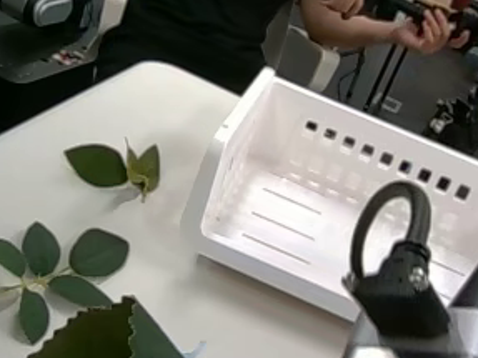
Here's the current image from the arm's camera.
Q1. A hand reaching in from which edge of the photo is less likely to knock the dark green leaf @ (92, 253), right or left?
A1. Right

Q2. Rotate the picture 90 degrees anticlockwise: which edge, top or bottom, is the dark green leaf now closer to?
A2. Bottom

